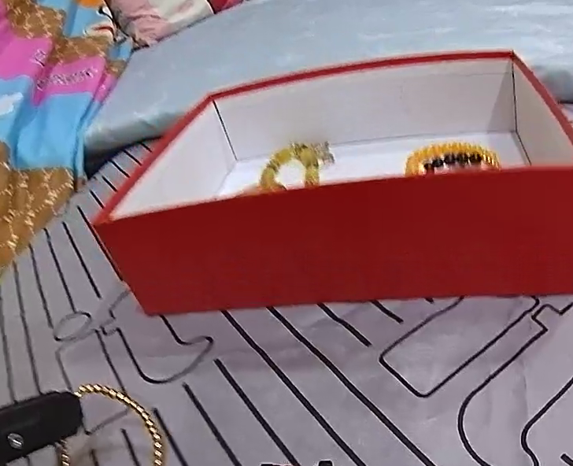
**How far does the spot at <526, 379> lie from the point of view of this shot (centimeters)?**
16.9 cm from the camera.

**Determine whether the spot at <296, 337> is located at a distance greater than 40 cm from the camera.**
no

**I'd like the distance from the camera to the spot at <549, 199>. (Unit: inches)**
About 6.8 in.

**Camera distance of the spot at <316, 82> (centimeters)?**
Approximately 35.3 cm.

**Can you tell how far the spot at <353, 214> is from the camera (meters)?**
It's about 0.198 m away.

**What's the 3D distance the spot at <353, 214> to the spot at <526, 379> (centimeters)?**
That's roughly 9.6 cm.

